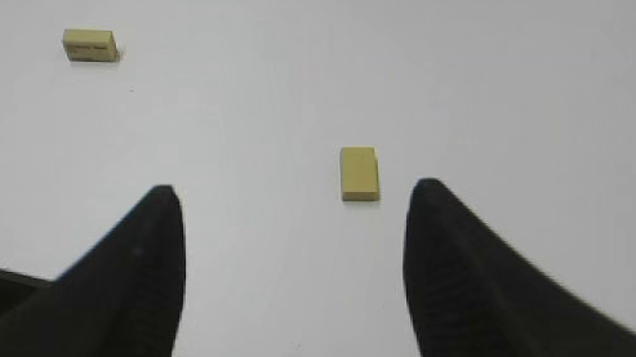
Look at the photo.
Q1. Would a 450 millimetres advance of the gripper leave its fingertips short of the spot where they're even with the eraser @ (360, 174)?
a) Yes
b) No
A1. b

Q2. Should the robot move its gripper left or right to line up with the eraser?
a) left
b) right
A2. b

